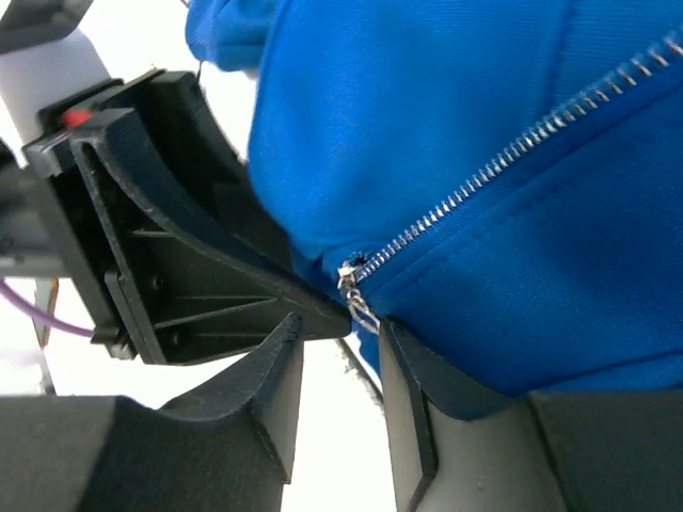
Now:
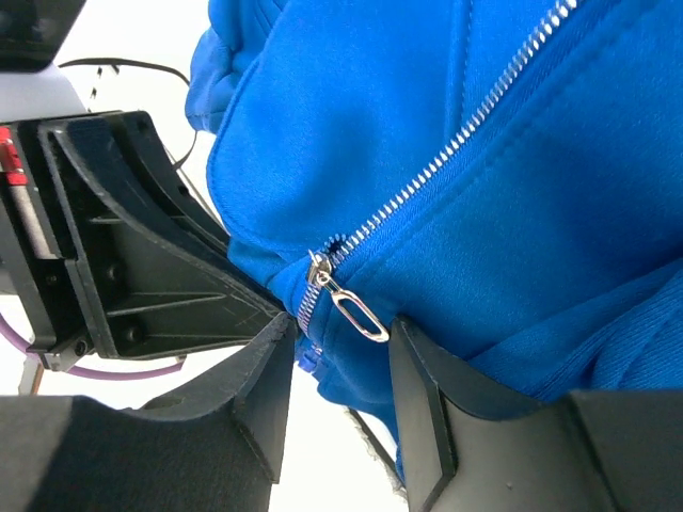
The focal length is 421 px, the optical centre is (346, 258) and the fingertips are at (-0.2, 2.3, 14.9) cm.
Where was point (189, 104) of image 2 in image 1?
[190, 28]
